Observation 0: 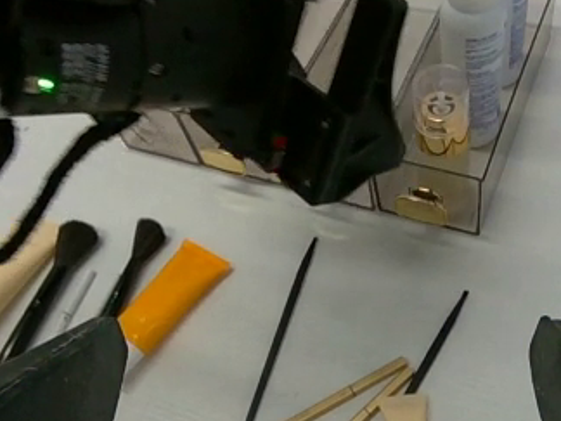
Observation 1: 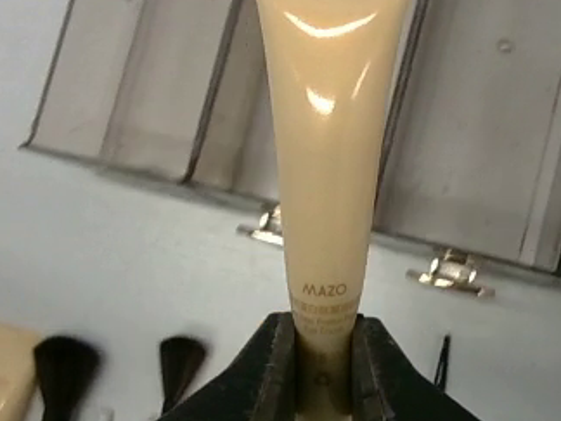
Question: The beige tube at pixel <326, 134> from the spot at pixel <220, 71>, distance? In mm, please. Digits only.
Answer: 204

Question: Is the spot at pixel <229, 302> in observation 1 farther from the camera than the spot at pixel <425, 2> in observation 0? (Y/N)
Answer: N.

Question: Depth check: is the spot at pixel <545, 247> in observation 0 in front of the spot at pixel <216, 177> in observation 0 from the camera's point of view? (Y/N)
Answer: Y.

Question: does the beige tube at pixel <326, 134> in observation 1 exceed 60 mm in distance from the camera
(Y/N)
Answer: Y.

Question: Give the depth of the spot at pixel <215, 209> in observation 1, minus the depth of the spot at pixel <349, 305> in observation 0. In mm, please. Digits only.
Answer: -118

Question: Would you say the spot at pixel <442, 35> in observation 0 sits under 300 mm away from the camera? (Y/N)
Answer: N.

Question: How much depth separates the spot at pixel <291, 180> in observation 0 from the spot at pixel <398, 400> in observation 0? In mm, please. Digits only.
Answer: 98

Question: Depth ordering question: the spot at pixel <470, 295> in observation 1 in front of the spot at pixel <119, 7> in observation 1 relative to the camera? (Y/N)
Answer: Y.

